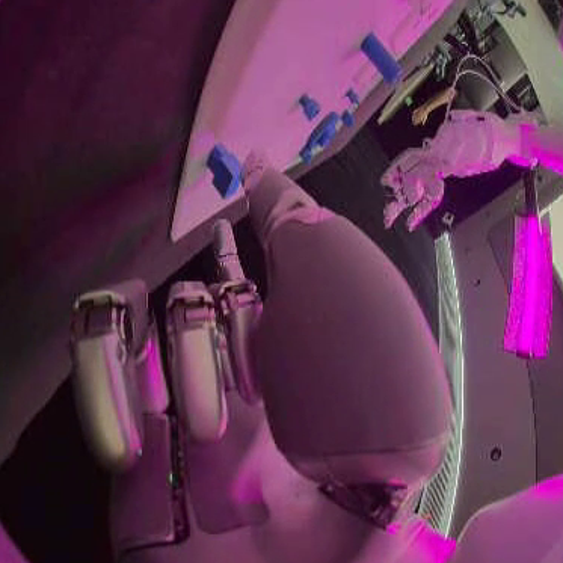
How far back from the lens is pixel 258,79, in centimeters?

8.8 centimeters

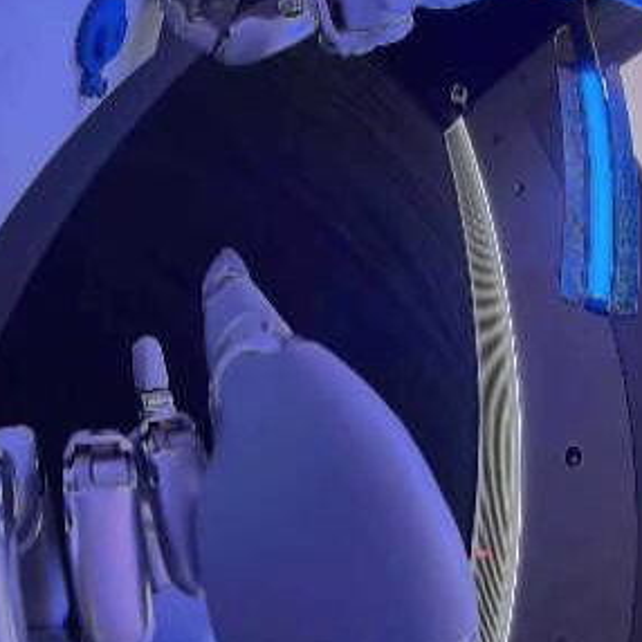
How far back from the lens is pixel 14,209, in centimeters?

16.6 centimeters

